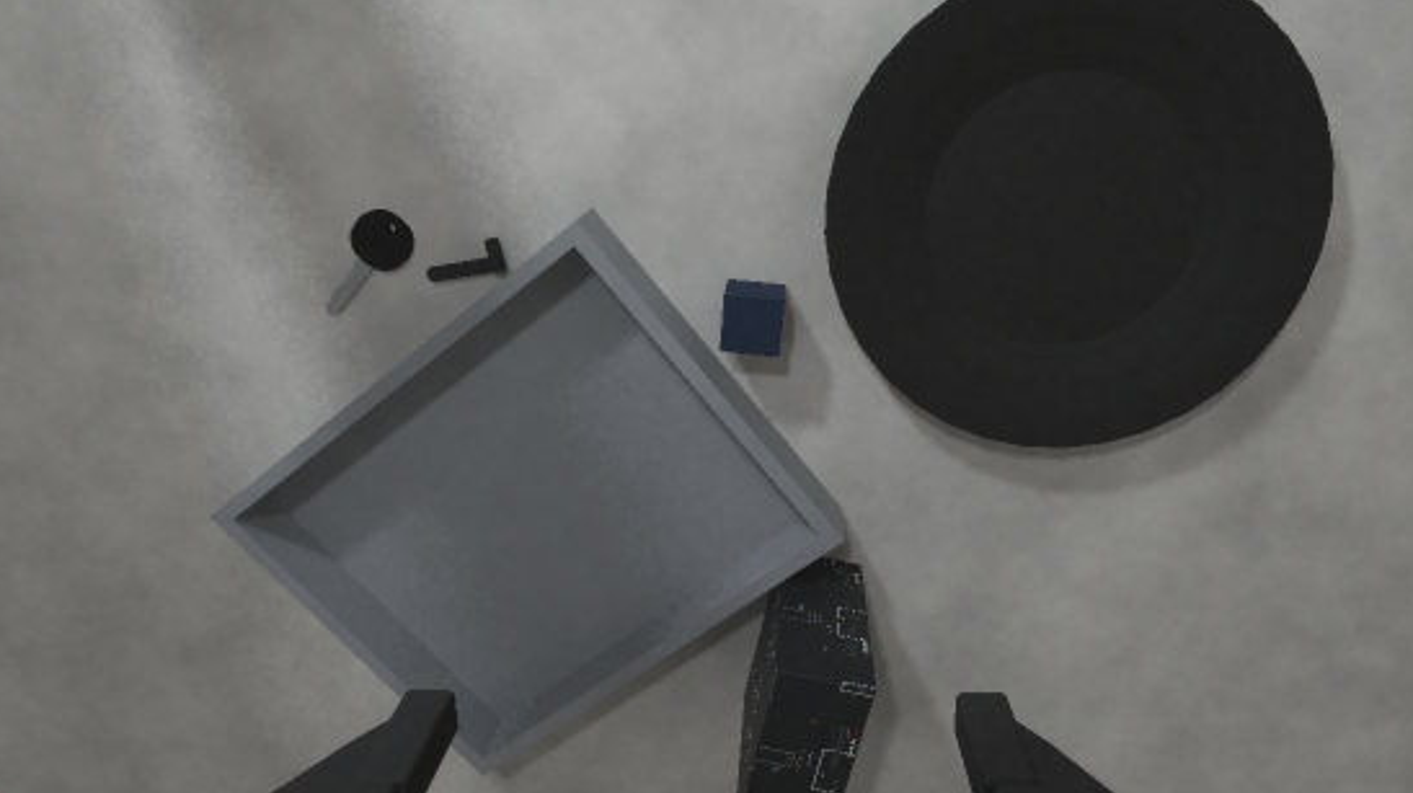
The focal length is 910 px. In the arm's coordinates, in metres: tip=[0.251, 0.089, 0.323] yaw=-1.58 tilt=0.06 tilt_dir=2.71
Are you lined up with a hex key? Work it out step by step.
Hex key: pixel (474, 264)
Spot straight below the gripper: (765, 266)
Gap right in the image ≈ -0.130 m
Gap up in the image ≈ 0.002 m
Image right, in the arm's axes = (cos(yaw), sin(yaw)) = (cos(-1.58), sin(-1.58)) = (-0.009, -1.000)
Image up, in the arm's axes = (-sin(yaw), cos(yaw)) = (1.000, -0.009)
Move = gap right × image right + gap up × image up = -0.130 × (-0.009, -1.000) + 0.002 × (1.000, -0.009) = (0.003, 0.130) m
Target = tip + move = (0.251, 0.089) + (0.003, 0.130) = (0.254, 0.219) m
Distance to move = √(0.003² + 0.130²) = 0.130 m
Lined up (within 0.02 m)? 0.130 ≥ 0.02, so no
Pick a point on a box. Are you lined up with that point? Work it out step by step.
Box: pixel (804, 706)
Spot straight below the gripper: (765, 266)
Gap right in the image ≈ 0.018 m
Gap up in the image ≈ -0.159 m
Image right, in the arm's axes = (cos(yaw), sin(yaw)) = (cos(-1.58), sin(-1.58)) = (-0.009, -1.000)
Image up, in the arm's axes = (-sin(yaw), cos(yaw)) = (1.000, -0.009)
Move = gap right × image right + gap up × image up = 0.018 × (-0.009, -1.000) + (-0.159) × (1.000, -0.009) = (-0.159, -0.017) m
Target = tip + move = (0.251, 0.089) + (-0.159, -0.017) = (0.092, 0.072) m
Distance to move = √((-0.159)² + (-0.017)²) = 0.160 m
Lined up (within 0.02 m)? 0.160 ≥ 0.02, so no
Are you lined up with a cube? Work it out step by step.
Cube: pixel (752, 319)
Spot straight below the gripper: (765, 266)
Gap right in the image ≈ -0.005 m
Gap up in the image ≈ -0.016 m
Image right, in the arm's axes = (cos(yaw), sin(yaw)) = (cos(-1.58), sin(-1.58)) = (-0.009, -1.000)
Image up, in the arm's axes = (-sin(yaw), cos(yaw)) = (1.000, -0.009)
Move = gap right × image right + gap up × image up = -0.005 × (-0.009, -1.000) + (-0.016) × (1.000, -0.009) = (-0.016, 0.005) m
Target = tip + move = (0.251, 0.089) + (-0.016, 0.005) = (0.235, 0.094) m
Distance to move = √((-0.016)² + 0.005²) = 0.017 m
Lined up (within 0.02 m)? 0.017 < 0.02, so yes
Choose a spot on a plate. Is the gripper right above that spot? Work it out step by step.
Plate: pixel (1078, 197)
Spot straight below the gripper: (765, 266)
Gap right in the image ≈ 0.134 m
Gap up in the image ≈ 0.032 m
Image right, in the arm's axes = (cos(yaw), sin(yaw)) = (cos(-1.58), sin(-1.58)) = (-0.009, -1.000)
Image up, in the arm's axes = (-sin(yaw), cos(yaw)) = (1.000, -0.009)
Move = gap right × image right + gap up × image up = 0.134 × (-0.009, -1.000) + 0.032 × (1.000, -0.009) = (0.031, -0.134) m
Target = tip + move = (0.251, 0.089) + (0.031, -0.134) = (0.282, -0.045) m
Distance to move = √(0.031² + (-0.134)²) = 0.138 m
Lined up (within 0.02 m)? 0.138 ≥ 0.02, so no
